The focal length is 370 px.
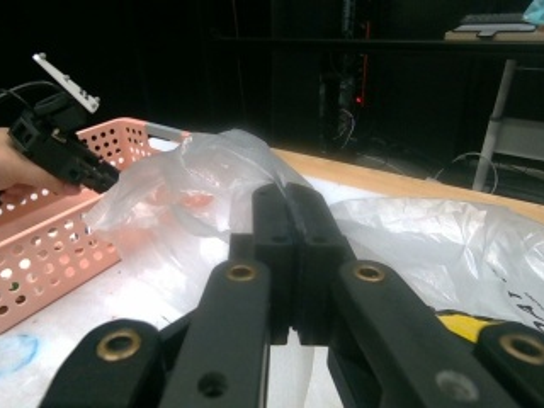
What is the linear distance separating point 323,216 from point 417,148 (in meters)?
2.031

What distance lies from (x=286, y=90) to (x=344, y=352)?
160.8 centimetres

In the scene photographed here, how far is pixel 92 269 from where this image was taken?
1.179 ft

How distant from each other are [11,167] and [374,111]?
6.611 feet

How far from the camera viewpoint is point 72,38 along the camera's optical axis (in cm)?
111.1

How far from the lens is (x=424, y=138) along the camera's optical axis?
1.914 meters

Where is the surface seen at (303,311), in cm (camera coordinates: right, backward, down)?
(0.7, -8.1, 2.4)

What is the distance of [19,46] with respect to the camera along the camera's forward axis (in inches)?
38.82

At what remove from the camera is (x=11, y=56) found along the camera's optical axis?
3.192ft

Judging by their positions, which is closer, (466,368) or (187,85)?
(466,368)

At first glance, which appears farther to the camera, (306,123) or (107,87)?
(306,123)

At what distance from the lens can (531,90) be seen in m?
1.534

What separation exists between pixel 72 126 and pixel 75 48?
0.943 m

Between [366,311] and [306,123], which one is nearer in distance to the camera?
[366,311]

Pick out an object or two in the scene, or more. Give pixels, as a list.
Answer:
- bag [447, 237]

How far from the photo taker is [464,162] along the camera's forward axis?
1727mm

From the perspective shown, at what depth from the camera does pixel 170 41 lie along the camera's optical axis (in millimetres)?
1421

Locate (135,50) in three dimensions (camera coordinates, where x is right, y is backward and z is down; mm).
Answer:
(-500, -1320, -562)
